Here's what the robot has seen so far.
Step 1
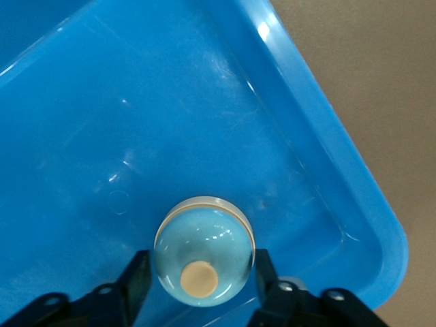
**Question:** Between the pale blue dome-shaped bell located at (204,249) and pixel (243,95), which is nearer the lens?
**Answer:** the pale blue dome-shaped bell located at (204,249)

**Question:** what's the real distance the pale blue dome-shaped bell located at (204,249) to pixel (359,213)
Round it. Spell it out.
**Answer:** nine centimetres

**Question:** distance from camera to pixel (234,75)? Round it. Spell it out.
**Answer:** sixteen centimetres

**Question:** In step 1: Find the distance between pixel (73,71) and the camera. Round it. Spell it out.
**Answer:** sixteen centimetres

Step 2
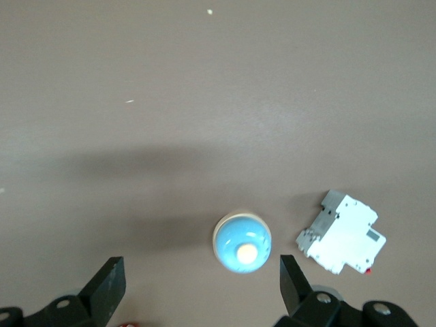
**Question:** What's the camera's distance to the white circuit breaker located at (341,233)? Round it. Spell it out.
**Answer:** twenty-seven centimetres

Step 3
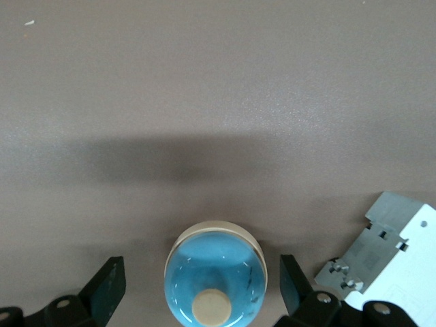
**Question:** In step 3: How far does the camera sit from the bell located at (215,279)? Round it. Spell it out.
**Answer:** fourteen centimetres

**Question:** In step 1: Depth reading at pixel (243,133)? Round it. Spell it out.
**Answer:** seventeen centimetres

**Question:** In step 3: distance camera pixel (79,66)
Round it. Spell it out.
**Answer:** sixteen centimetres

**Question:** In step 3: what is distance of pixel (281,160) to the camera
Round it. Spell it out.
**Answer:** sixteen centimetres

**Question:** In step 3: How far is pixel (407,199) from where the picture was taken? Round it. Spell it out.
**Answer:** fourteen centimetres

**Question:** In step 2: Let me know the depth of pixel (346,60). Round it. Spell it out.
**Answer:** twenty-nine centimetres

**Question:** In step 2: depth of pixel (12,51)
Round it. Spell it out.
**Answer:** twenty-seven centimetres

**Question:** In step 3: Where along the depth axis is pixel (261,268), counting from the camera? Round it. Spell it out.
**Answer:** fifteen centimetres

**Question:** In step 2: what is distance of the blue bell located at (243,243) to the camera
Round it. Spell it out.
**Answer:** twenty-six centimetres

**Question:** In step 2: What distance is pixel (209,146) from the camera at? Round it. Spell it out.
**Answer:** twenty-nine centimetres

